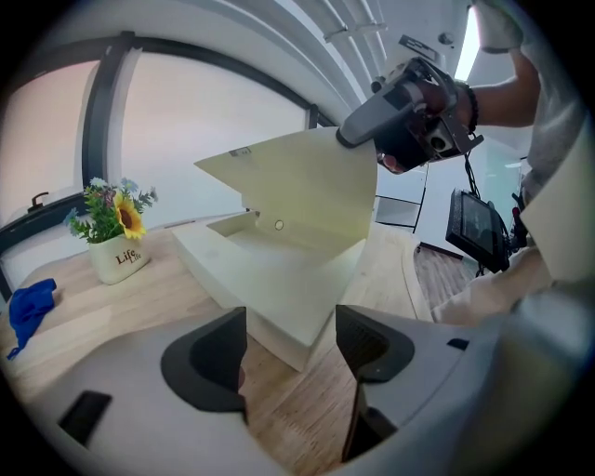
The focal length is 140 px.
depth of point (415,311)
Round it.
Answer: 16 cm
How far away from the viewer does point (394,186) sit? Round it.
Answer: 181 cm
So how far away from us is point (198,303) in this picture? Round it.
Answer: 16 cm
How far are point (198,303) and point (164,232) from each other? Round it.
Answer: 37 cm
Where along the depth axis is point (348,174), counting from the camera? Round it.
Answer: 14 cm
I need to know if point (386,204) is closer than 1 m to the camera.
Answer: no
